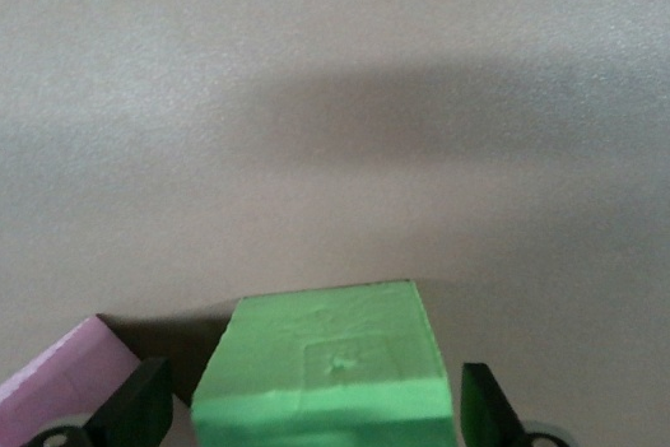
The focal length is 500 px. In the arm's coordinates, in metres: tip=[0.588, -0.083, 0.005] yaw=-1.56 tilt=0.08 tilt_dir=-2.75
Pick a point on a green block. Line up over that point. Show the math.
Green block: pixel (333, 387)
Spot straight below the gripper: (316, 388)
Offset right in the picture: about 0.006 m
Offset up in the picture: about 0.028 m
Picture right, in the arm's axes = (cos(yaw), sin(yaw)) = (cos(-1.56), sin(-1.56)) = (0.011, -1.000)
Picture up, in the arm's axes = (-sin(yaw), cos(yaw)) = (1.000, 0.011)
Move = offset right * picture right + offset up * picture up = 0.006 * (0.011, -1.000) + 0.028 * (1.000, 0.011) = (0.028, -0.006) m
Goal = tip + move = (0.588, -0.083) + (0.028, -0.006) = (0.616, -0.089) m
Distance to move = sqrt(0.028^2 + (-0.006)^2) = 0.029 m
Lined up before the move (within 0.02 m)? 0.029 >= 0.02, so no
